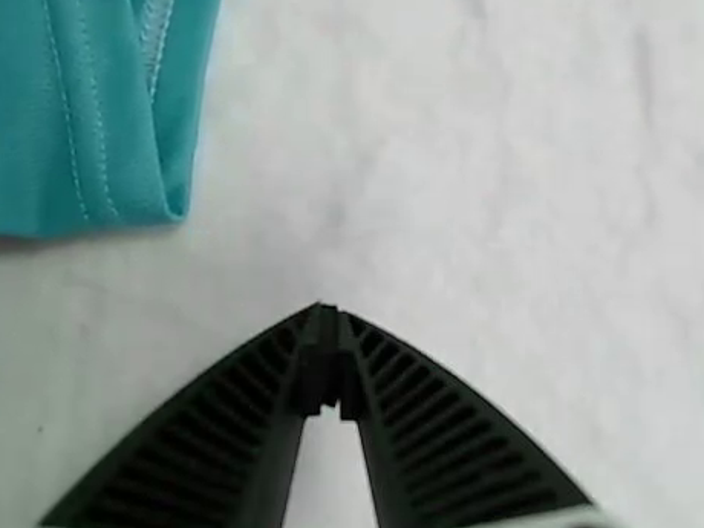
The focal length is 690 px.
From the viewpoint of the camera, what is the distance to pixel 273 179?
0.144m

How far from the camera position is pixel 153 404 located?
0.146 meters

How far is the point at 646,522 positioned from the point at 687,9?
103 mm

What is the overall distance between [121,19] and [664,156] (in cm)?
11.3

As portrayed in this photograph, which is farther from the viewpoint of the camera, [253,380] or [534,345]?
[534,345]

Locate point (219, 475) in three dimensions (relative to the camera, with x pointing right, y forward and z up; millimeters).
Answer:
(-17, 92, -27)

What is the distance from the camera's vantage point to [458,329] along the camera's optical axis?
14.1cm

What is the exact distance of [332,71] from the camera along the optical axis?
0.472 feet

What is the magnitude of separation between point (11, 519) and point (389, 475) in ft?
0.320

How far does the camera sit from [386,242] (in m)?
0.142

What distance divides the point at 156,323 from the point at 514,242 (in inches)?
2.98

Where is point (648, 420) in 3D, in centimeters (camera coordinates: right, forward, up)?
(5.8, 13.7, -3.1)

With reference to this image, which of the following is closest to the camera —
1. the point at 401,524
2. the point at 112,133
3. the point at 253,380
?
the point at 401,524

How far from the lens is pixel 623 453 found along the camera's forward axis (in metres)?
0.137

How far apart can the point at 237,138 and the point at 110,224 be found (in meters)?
0.031

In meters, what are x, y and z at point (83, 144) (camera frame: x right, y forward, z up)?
(-0.053, 0.138, 0.024)

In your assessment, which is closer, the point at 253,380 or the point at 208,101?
the point at 253,380

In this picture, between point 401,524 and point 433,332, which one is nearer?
point 401,524

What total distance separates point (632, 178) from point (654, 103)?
0.052 feet

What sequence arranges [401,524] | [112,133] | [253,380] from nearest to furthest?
1. [401,524]
2. [253,380]
3. [112,133]

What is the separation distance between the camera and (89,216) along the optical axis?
14.0cm

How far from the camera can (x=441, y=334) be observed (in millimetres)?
141

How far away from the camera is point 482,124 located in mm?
141
